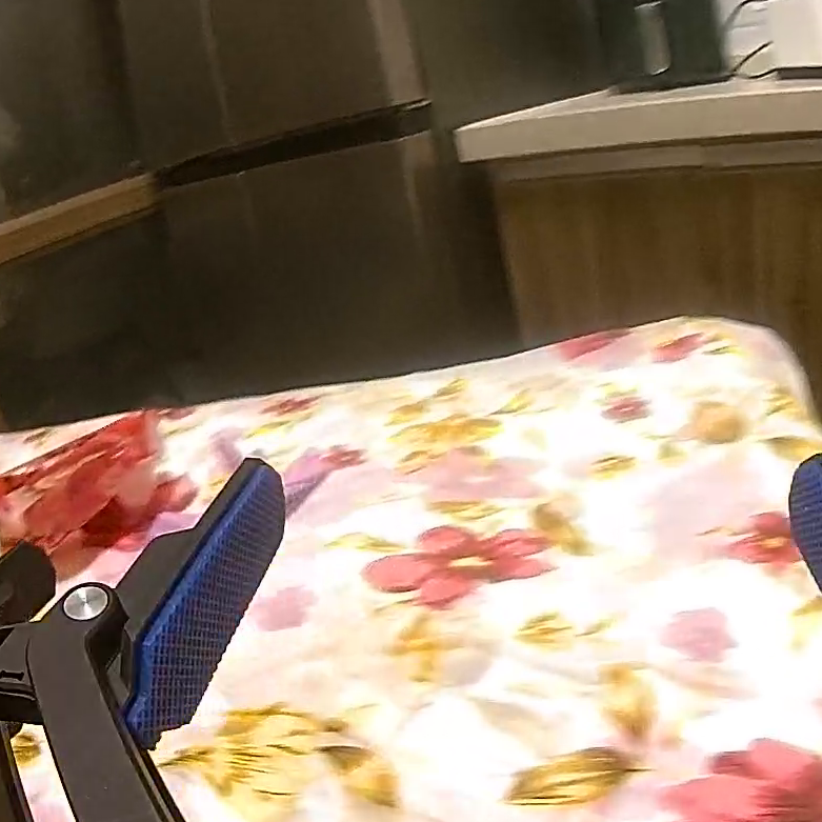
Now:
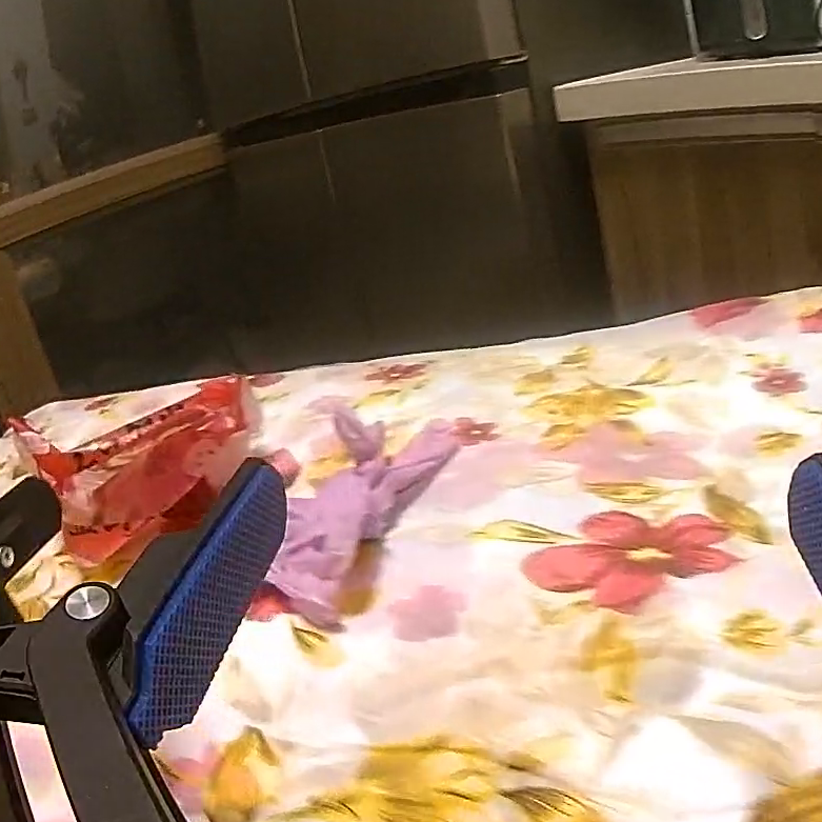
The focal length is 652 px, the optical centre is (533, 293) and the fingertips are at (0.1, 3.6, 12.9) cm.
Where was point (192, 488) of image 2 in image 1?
[105, 506]
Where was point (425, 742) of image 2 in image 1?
[267, 708]
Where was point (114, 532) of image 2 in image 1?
[40, 543]
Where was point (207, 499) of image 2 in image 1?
[121, 513]
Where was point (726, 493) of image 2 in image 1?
[556, 510]
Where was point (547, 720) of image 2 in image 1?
[360, 693]
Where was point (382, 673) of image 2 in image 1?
[244, 655]
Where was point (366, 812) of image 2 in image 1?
[219, 762]
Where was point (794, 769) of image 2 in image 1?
[557, 747]
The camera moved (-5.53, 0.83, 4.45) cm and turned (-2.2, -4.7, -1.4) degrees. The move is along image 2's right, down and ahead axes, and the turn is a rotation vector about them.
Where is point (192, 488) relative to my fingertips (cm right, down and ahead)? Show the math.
Match in image 1: (105, 506)
Lens distortion: too large to triangulate
Depth by eye ≈ 29.0 cm
Right of the camera ≈ -17.5 cm
Down from the camera ≈ 10.0 cm
From the fingertips = (right, down, depth) − fingertips = (-17.5, 10.0, 29.0) − (0.1, 3.6, 12.9) = (-17.6, 6.4, 16.1) cm
Would the fingertips close on that exact spot? no
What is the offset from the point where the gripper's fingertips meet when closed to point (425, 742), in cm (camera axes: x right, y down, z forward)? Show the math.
Match in image 1: (267, 708)
Lens distortion: too large to triangulate
Depth by eye ≈ 16.8 cm
Right of the camera ≈ -3.4 cm
Down from the camera ≈ 14.2 cm
From the fingertips = (right, down, depth) − fingertips = (-3.4, 14.2, 16.8) − (0.1, 3.6, 12.9) = (-3.5, 10.6, 3.9) cm
Would the fingertips close on that exact spot? no
